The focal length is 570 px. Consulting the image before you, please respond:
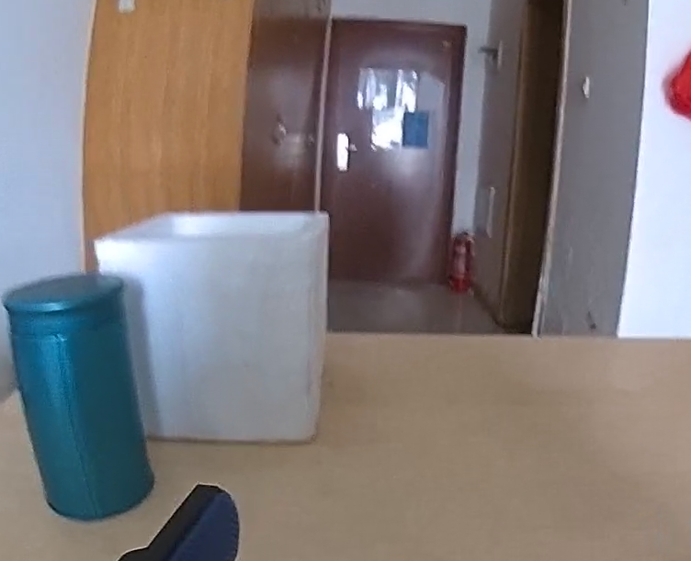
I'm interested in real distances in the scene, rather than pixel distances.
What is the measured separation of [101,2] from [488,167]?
9.365 feet

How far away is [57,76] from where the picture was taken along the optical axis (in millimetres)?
1541

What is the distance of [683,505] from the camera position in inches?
12.45

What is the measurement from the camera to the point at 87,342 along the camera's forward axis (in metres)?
0.31

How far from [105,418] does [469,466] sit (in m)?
0.26

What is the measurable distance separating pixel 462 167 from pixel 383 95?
2.706ft

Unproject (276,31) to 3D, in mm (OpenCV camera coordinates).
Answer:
(-311, -980, 2089)

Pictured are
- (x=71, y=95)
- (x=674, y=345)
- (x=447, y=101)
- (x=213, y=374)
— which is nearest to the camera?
(x=213, y=374)

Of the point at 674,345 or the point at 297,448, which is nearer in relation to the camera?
the point at 297,448

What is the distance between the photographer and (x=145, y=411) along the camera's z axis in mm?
430

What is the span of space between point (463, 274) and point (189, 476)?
153.62 inches

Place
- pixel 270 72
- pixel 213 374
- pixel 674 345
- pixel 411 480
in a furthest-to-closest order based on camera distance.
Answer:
1. pixel 270 72
2. pixel 674 345
3. pixel 213 374
4. pixel 411 480

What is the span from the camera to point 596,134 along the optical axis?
196.2 cm

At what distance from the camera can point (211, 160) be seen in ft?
5.84

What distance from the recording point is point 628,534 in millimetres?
295

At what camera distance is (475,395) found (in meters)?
0.52

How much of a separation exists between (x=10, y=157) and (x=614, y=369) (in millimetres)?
1539

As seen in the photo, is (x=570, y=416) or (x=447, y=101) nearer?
(x=570, y=416)

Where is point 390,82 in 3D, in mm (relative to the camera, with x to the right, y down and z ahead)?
(295, -1500, 4094)

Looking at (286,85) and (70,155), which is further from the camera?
(286,85)

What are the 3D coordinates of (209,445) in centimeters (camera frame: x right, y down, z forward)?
(-11.2, 12.7, 42.7)

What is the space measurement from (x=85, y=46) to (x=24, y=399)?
5.824ft

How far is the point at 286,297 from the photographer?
407 millimetres
